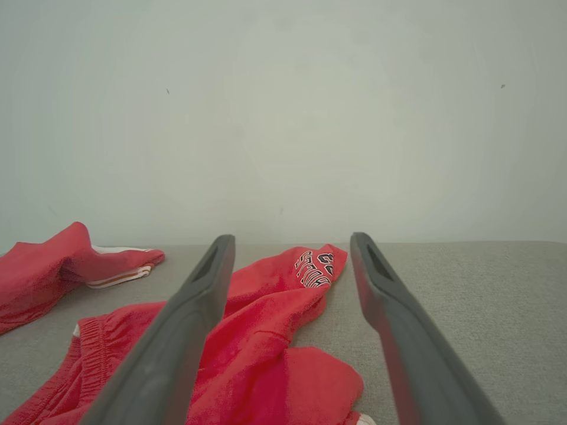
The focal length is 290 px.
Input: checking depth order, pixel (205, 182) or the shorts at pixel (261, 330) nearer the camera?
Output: In the depth comparison of pixel (205, 182) and the shorts at pixel (261, 330), the closer one is the shorts at pixel (261, 330).
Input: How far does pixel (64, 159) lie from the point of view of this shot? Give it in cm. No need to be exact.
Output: Along the camera's viewing axis, pixel (64, 159) is 70 centimeters out.
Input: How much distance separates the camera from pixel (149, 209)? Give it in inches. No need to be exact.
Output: Seen from the camera, pixel (149, 209) lies at a depth of 27 inches.
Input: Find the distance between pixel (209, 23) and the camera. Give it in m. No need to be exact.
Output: Pixel (209, 23) is at a depth of 0.52 meters.
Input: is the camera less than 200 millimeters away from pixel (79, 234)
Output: No
